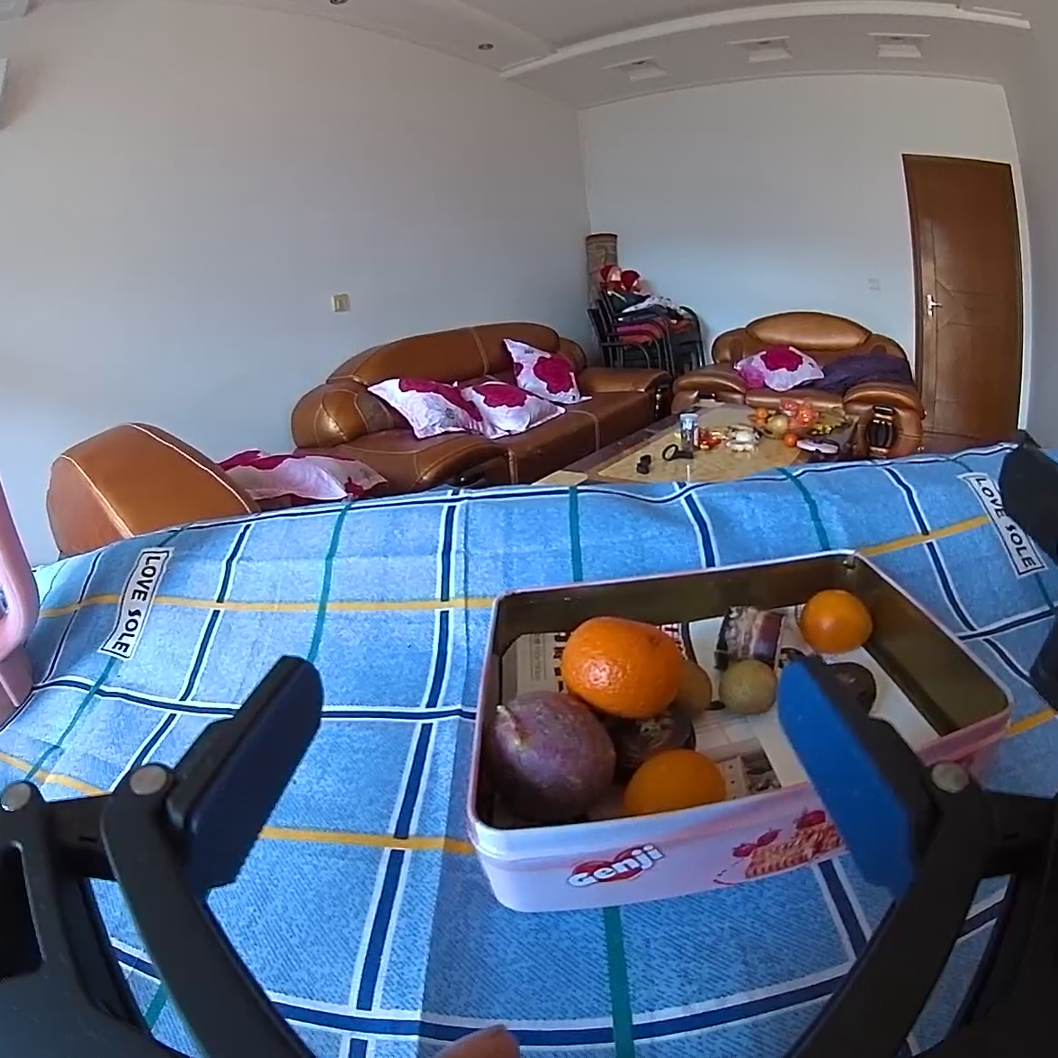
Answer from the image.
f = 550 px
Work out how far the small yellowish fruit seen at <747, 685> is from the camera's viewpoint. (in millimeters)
~222 mm

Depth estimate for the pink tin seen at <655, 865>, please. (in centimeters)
~14.0 cm

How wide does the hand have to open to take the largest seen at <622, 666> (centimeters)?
~4.9 cm

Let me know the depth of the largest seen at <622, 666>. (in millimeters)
~196 mm

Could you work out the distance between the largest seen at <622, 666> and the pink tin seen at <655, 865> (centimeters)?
~7.6 cm

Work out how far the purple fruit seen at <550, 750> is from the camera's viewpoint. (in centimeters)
~17.1 cm

